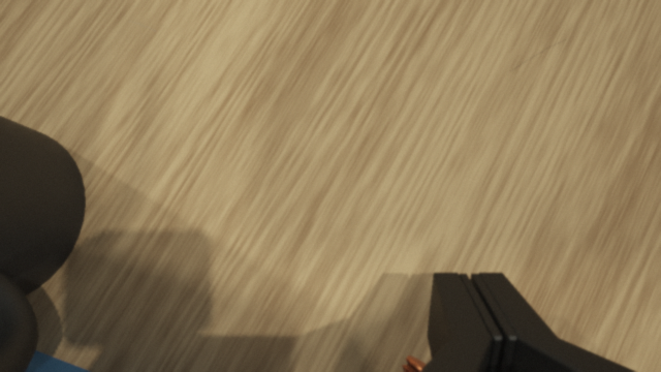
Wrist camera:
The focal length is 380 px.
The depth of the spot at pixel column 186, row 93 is 144 mm.
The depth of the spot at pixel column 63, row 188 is 128 mm.
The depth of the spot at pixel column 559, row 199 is 131 mm.
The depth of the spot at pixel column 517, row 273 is 127 mm.
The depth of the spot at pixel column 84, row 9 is 153 mm.
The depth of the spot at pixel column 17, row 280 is 120 mm.
